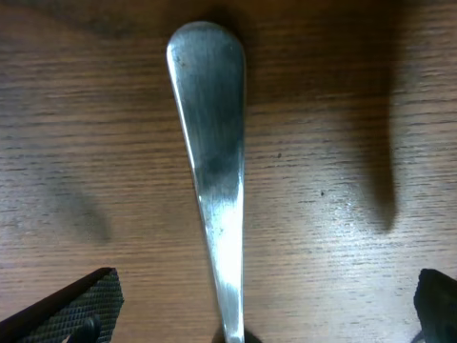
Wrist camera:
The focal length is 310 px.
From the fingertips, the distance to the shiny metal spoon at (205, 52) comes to 7 centimeters.
